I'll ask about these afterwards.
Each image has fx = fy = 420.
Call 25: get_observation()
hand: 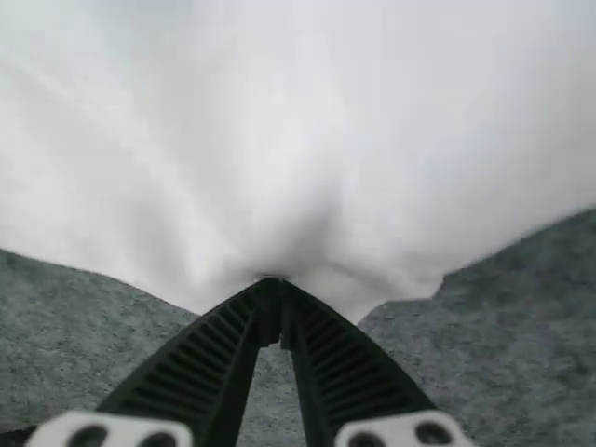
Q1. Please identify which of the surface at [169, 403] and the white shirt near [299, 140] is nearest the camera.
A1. the surface at [169, 403]

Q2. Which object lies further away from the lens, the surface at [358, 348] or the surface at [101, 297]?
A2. the surface at [101, 297]

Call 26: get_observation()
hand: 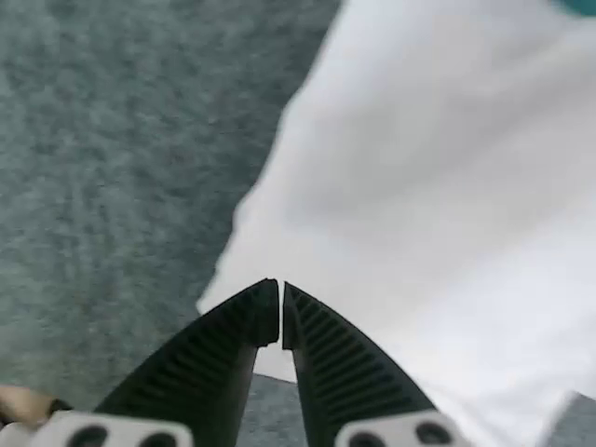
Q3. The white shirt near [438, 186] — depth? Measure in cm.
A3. 19.3 centimeters

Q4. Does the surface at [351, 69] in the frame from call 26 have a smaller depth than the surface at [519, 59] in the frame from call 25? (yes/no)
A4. no

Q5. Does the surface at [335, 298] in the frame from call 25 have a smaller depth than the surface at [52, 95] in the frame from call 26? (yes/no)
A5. yes

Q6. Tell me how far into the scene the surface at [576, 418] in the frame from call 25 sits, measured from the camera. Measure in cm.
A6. 16.3 centimeters

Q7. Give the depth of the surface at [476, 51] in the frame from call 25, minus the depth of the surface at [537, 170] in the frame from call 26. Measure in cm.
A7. -9.8 centimeters

